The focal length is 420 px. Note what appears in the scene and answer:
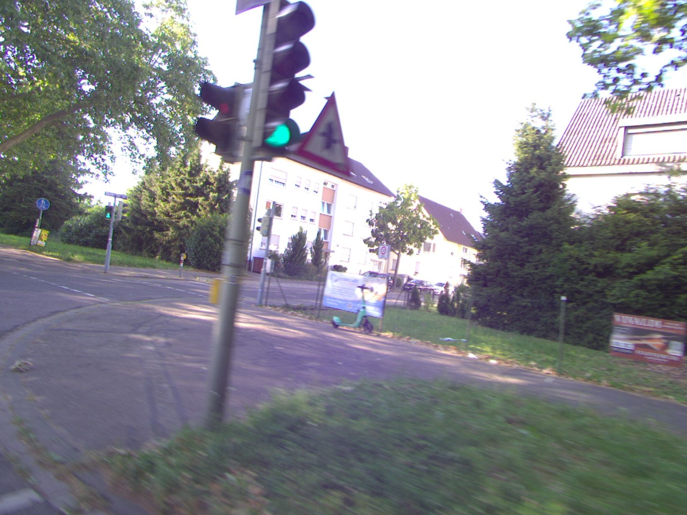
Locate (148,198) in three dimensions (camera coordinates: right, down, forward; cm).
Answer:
(-1629, -475, 3656)

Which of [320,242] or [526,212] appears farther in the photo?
[320,242]

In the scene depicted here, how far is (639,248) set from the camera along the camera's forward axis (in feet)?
45.8

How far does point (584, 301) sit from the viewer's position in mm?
14409

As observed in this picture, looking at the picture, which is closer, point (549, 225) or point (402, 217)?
point (549, 225)

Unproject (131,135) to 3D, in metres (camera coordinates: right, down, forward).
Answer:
(-12.72, -7.05, 26.39)

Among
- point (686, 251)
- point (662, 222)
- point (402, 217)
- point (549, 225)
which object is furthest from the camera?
point (402, 217)

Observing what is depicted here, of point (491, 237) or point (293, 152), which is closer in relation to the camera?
point (293, 152)

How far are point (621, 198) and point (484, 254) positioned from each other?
17.6 ft

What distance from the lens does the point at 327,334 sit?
10.3m

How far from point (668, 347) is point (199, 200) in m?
29.3

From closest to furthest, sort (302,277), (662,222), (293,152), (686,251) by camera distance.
(293,152) → (686,251) → (662,222) → (302,277)

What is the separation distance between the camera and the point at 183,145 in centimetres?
2473

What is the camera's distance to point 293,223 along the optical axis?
131 feet

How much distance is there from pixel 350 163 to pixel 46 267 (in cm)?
1906

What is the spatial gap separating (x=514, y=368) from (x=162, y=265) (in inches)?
1070

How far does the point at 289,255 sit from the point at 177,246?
831 centimetres

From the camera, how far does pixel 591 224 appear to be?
580 inches

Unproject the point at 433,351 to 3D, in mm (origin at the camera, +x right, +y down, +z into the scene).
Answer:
(2105, 2104, 9691)

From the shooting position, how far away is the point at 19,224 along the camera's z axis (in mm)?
50332

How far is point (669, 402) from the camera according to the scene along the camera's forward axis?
7.44 m

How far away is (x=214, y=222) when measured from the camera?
94.1ft

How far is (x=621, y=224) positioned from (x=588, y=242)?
121 cm
